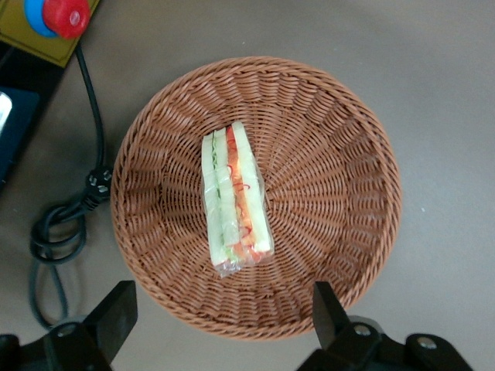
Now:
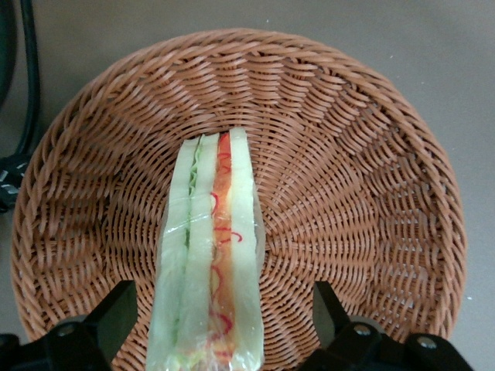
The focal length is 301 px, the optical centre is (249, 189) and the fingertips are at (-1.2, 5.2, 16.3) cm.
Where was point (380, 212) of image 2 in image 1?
[345, 160]
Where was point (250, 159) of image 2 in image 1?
[248, 140]
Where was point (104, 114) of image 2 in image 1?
[151, 130]
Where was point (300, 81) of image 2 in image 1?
[271, 83]
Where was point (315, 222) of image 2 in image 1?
[300, 174]
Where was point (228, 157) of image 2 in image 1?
[234, 141]
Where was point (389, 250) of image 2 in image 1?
[356, 185]
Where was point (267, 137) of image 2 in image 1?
[258, 123]
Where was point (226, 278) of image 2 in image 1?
[244, 208]
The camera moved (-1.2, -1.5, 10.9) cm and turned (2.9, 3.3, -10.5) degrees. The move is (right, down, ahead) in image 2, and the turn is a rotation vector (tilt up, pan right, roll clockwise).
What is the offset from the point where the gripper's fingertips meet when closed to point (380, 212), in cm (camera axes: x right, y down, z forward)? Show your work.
Match in image 1: (345, 160)
Lens distortion: small
Corrected for the turn = (345, 160) rotated by (-2.9, -3.3, 10.5) degrees = (328, 192)
Parallax in x = 328 - 380 = -52 px
Pixels from centre = 328 - 249 = 79 px
Depth = (focal length * move right - pixels from centre * move ahead) / parallax = (301 * (-1.2) - 79 * 10.9) / (-52) = (-361.2 - 861.1) / (-52) = -1222.3 / (-52) = 23.5 cm
Right of the camera = (x - centre x) * depth / focal length = (380 - 249) * 23.5 / 301 = 10.2 cm
Down from the camera = (y - centre y) * depth / focal length = (212 - 189) * 23.5 / 301 = 1.8 cm
Offset = (right, down, depth) - fingertips = (10.2, 1.8, 23.5) - (-1.2, 5.2, 16.3) = (11.4, -3.4, 7.2) cm
If I closed now, would that point be between the fingertips? no
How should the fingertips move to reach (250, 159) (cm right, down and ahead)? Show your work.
Match in image 1: (248, 140)
Lens distortion: small
Corrected for the turn = (248, 140) rotated by (-2.9, -3.3, 10.5) degrees = (238, 154)
Parallax in x = 238 - 250 = -12 px
Pixels from centre = 238 - 249 = -11 px
Depth = (focal length * move right - pixels from centre * move ahead) / parallax = (301 * (-1.2) - (-11) * 10.9) / (-12) = (-361.2 - (-119.9)) / (-12) = -241.3 / (-12) = 20.1 cm
Right of the camera = (x - centre x) * depth / focal length = (250 - 249) * 20.1 / 301 = 0.1 cm
Down from the camera = (y - centre y) * depth / focal length = (159 - 189) * 20.1 / 301 = -2.0 cm
Offset = (right, down, depth) - fingertips = (0.1, -2.0, 20.1) - (-1.2, 5.2, 16.3) = (1.3, -7.2, 3.8) cm
If I closed now, would that point be between the fingertips? no
